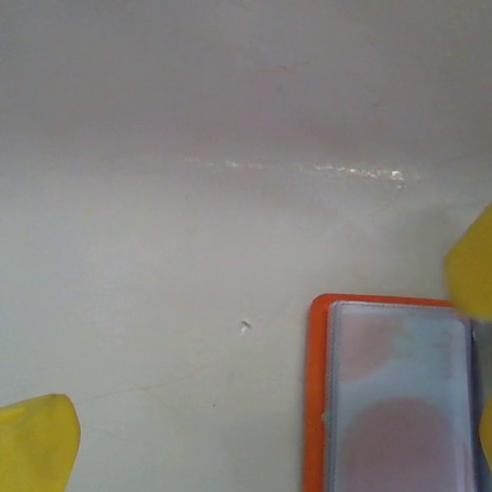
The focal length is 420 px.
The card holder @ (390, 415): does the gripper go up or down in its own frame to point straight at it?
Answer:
down
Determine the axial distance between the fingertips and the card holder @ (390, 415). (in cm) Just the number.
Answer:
6.3
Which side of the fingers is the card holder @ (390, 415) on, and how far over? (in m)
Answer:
0.048 right
